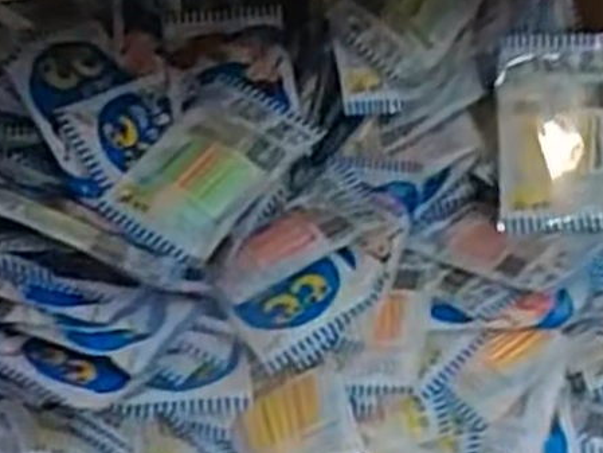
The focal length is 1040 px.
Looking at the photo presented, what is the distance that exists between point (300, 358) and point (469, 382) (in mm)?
85

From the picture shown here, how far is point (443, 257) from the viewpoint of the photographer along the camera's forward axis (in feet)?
1.85

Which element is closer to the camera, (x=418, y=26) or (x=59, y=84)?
(x=59, y=84)

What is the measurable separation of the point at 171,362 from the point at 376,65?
194 millimetres

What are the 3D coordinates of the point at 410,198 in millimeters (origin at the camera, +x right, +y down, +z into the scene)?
(56, -15, 546)

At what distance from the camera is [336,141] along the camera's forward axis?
585mm

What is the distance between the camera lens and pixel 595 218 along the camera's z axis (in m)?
0.56

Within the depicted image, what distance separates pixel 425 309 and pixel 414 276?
0.02m

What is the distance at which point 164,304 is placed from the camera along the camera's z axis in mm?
493

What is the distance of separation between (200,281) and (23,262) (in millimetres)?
86

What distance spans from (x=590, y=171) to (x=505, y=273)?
0.262 ft

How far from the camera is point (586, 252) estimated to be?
1.777 feet

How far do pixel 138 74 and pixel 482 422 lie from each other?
245 millimetres

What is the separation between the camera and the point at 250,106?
51.8cm

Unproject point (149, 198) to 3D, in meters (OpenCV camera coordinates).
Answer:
(-0.073, -0.014, 0.493)

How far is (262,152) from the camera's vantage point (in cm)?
50.6

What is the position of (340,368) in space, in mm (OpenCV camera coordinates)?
(19, 72, 529)

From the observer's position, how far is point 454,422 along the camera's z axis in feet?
1.72

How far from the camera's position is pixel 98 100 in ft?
1.69
